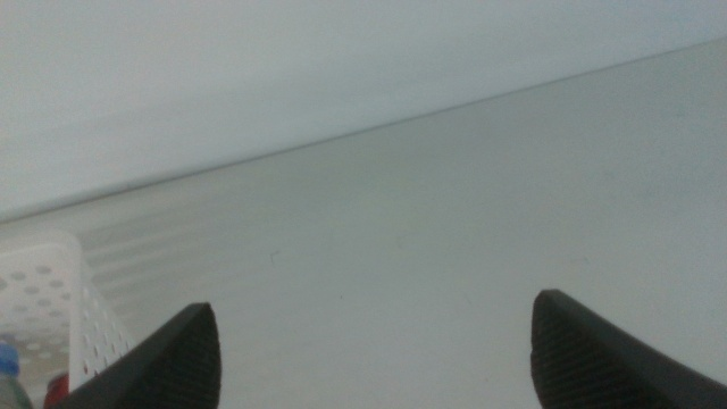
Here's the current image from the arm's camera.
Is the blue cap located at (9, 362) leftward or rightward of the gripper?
Left
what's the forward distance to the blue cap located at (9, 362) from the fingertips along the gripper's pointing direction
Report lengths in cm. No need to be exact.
About 18cm
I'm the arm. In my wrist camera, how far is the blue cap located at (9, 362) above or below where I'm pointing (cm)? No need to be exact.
Down by 15cm
